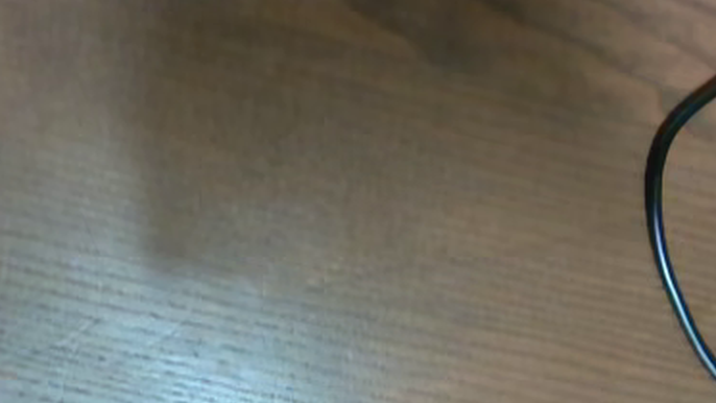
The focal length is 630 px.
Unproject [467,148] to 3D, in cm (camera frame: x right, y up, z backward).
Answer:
(3.3, 1.6, -19.4)

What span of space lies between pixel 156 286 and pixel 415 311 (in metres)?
0.079

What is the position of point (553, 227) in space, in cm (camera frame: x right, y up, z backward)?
(6.2, -0.8, -20.1)

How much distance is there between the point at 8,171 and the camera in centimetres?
17.1

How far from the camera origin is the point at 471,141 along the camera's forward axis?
19.4 centimetres

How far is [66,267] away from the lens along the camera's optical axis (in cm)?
17.5

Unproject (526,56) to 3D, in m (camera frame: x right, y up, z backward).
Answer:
(0.051, 0.044, -0.195)

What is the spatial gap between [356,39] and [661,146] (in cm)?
10.4

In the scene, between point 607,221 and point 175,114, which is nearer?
point 175,114

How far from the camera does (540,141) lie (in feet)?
0.650

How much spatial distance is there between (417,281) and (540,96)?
2.69 inches

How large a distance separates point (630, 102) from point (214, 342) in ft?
0.492

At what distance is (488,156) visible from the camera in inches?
7.69

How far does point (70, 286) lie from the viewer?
176 mm

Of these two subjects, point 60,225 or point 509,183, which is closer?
point 60,225

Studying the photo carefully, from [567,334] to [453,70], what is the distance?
0.093m

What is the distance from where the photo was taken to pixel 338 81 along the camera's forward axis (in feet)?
0.609

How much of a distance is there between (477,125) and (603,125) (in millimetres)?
42

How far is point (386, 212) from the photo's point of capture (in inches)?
7.51

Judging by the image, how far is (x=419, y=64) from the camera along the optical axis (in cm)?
19.0

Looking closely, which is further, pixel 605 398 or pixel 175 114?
pixel 605 398
